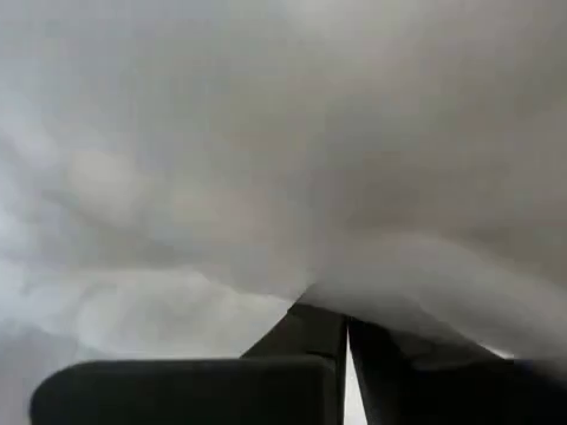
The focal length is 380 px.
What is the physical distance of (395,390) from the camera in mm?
62

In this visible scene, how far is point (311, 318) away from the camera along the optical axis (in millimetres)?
72

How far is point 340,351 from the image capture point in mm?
67

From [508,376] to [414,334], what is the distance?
0.106 ft

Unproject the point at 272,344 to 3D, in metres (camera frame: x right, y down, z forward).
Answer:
(-0.002, 0.021, 0.062)

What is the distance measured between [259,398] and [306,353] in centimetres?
2.4

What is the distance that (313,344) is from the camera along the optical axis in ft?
0.20

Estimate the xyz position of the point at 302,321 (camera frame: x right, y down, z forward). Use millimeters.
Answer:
(4, 20, 70)

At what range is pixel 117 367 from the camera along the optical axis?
36mm

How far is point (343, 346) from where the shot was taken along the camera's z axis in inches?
2.75

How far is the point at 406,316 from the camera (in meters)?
0.07

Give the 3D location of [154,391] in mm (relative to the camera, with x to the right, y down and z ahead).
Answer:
(-12, 17, 36)

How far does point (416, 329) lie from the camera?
0.07 meters

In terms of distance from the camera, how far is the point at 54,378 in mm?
37
